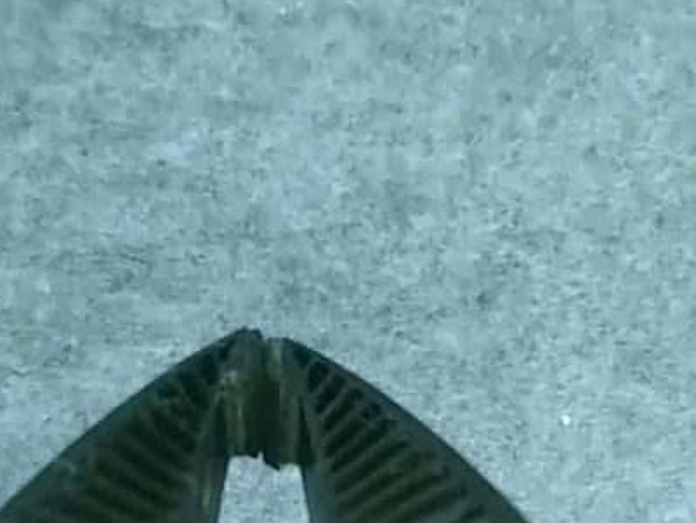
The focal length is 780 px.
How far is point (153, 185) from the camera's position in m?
0.165

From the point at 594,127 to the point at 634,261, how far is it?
0.032 m

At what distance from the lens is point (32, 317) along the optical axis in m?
0.173

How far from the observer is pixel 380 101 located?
0.540ft

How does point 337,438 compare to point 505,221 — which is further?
point 505,221

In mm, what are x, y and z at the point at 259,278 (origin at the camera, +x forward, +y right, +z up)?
(174, -20, -4)

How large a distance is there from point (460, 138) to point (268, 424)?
0.079 metres

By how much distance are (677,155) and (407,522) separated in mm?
115

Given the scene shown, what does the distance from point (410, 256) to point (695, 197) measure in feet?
0.212

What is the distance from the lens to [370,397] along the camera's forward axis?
0.115 metres

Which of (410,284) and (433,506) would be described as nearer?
(433,506)

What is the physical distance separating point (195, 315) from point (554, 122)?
9.0 cm

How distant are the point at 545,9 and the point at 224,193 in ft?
0.257

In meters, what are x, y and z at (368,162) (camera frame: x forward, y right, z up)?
(0.167, 0.004, 0.021)

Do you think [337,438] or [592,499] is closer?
[337,438]

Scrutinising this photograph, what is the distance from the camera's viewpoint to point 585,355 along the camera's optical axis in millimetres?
186

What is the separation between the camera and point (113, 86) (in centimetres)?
15.9

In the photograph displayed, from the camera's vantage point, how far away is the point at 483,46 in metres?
0.164

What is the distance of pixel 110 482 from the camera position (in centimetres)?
9.3

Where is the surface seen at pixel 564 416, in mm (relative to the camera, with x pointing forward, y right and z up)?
(191, 52, -37)

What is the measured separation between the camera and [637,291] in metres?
0.181
